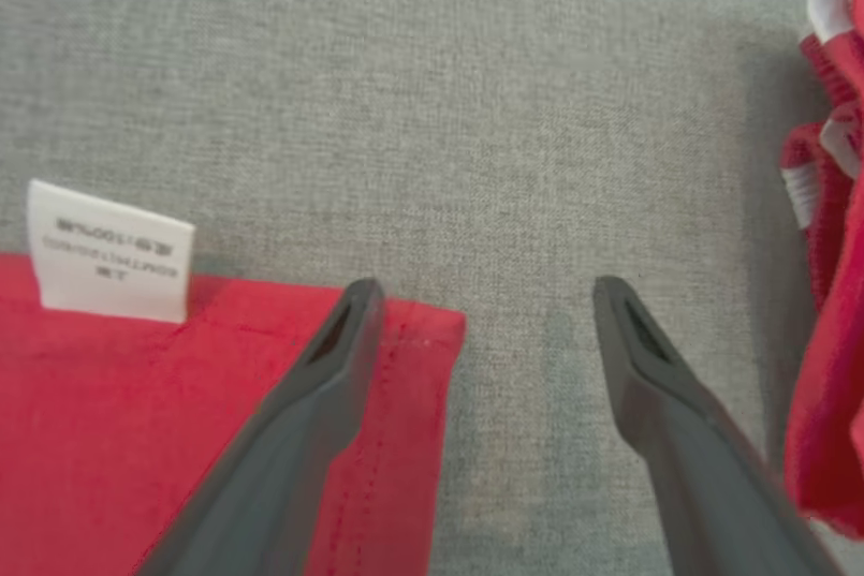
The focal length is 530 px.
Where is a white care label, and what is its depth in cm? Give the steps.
Pixel: (106, 247)
Edges: (29, 243), (190, 260)
Size in pixels = √((190 - 29)² + (260 - 243)²) = 162 px
True size ≈ 2.7 cm
Distance = focal length · true size / size in pixels = 530 · 2.7 / 162 = 8.8 cm
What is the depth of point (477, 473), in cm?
12.5
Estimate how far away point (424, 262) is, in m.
0.131
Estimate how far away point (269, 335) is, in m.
0.116
